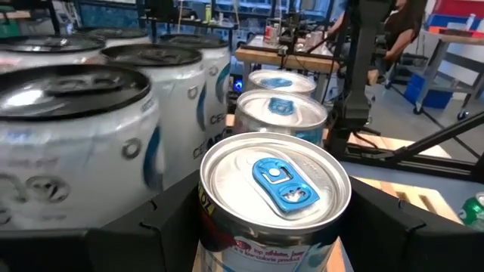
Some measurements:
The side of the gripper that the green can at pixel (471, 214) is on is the right.
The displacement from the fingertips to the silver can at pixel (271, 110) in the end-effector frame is 0.00 m to the right, 0.02 m up and 0.04 m forward.
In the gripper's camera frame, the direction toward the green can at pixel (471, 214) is down.
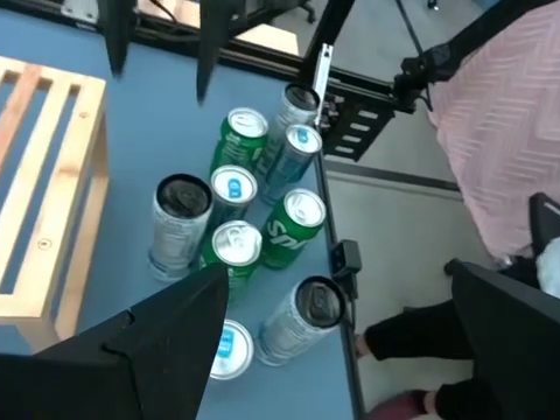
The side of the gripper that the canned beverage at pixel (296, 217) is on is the left.
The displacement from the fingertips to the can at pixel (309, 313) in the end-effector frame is 0.01 m to the left, 0.16 m down and 0.21 m forward.
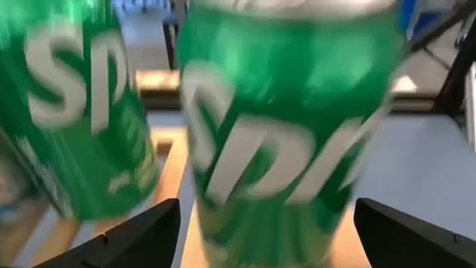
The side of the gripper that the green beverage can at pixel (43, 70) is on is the left.
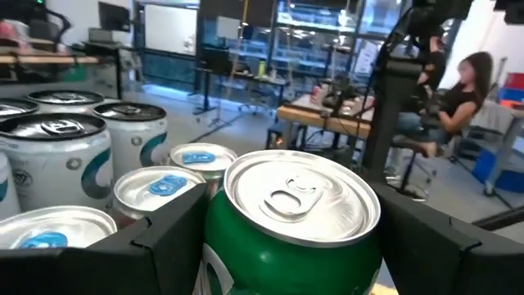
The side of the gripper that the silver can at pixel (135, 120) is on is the left.
